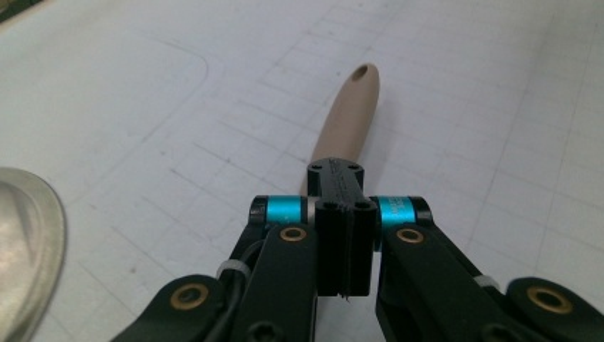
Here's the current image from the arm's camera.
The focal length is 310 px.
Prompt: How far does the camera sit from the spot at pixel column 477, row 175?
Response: 142 mm.

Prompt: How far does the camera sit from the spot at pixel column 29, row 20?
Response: 290 mm.

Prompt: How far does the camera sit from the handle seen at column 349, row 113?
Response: 140 mm.

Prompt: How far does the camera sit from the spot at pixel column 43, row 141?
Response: 189 mm.

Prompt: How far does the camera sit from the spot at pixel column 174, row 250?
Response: 137 mm.

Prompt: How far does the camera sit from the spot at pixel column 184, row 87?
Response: 203 mm.

